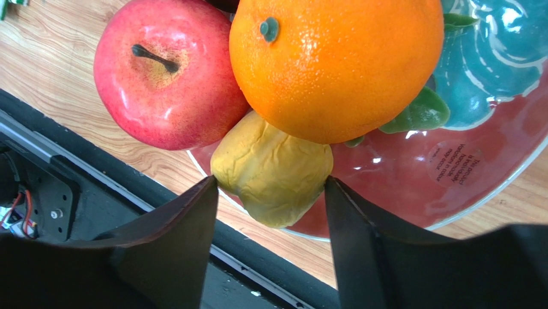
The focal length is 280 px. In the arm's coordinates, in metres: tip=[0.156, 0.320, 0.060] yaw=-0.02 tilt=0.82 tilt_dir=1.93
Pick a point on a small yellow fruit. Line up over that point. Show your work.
Small yellow fruit: pixel (273, 167)
Spot straight below the gripper: (269, 185)
Gap right in the image ≈ 0.011 m
Gap up in the image ≈ 0.013 m
Image right, in the arm's axes = (cos(yaw), sin(yaw)) = (cos(-0.02), sin(-0.02)) = (1.000, -0.020)
Image up, in the arm's axes = (-sin(yaw), cos(yaw)) = (0.020, 1.000)
Move = gap right * image right + gap up * image up = 0.011 * (1.000, -0.020) + 0.013 * (0.020, 1.000) = (0.011, 0.013) m
New position = tip + move = (0.156, 0.320) + (0.011, 0.013) = (0.167, 0.333) m
Length of the move = sqrt(0.011^2 + 0.013^2) = 0.017 m
Lined up before moving (within 0.02 m)? 0.017 < 0.02, so yes
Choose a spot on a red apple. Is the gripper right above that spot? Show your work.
Red apple: pixel (164, 77)
Spot straight below the gripper: (269, 185)
Gap right in the image ≈ -0.033 m
Gap up in the image ≈ 0.054 m
Image right, in the arm's axes = (cos(yaw), sin(yaw)) = (cos(-0.02), sin(-0.02)) = (1.000, -0.020)
Image up, in the arm's axes = (-sin(yaw), cos(yaw)) = (0.020, 1.000)
Move = gap right * image right + gap up * image up = -0.033 * (1.000, -0.020) + 0.054 * (0.020, 1.000) = (-0.032, 0.055) m
New position = tip + move = (0.156, 0.320) + (-0.032, 0.055) = (0.124, 0.375) m
Length of the move = sqrt((-0.032)^2 + 0.055^2) = 0.064 m
Lined up (within 0.02 m)? 0.064 >= 0.02, so no
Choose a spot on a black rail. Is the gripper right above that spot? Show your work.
Black rail: pixel (77, 174)
Spot straight below the gripper: (269, 185)
Gap right in the image ≈ -0.235 m
Gap up in the image ≈ -0.020 m, ignoring height (the point only appears above the landing spot because of the viewpoint)
Image right, in the arm's axes = (cos(yaw), sin(yaw)) = (cos(-0.02), sin(-0.02)) = (1.000, -0.020)
Image up, in the arm's axes = (-sin(yaw), cos(yaw)) = (0.020, 1.000)
Move = gap right * image right + gap up * image up = -0.235 * (1.000, -0.020) + (-0.020) * (0.020, 1.000) = (-0.235, -0.015) m
New position = tip + move = (0.156, 0.320) + (-0.235, -0.015) = (-0.079, 0.305) m
Length of the move = sqrt((-0.235)^2 + (-0.015)^2) = 0.235 m
Lined up (within 0.02 m)? 0.235 >= 0.02, so no
